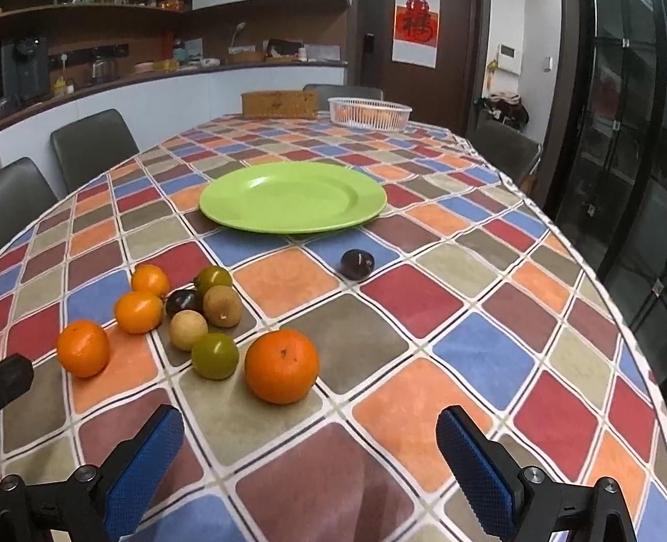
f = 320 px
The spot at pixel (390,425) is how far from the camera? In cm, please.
15.8

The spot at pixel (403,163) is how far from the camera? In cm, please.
58.2

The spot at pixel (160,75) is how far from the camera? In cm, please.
124.2

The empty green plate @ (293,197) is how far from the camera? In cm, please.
38.6

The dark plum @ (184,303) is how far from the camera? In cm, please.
19.7

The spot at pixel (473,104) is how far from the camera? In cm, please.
195.0

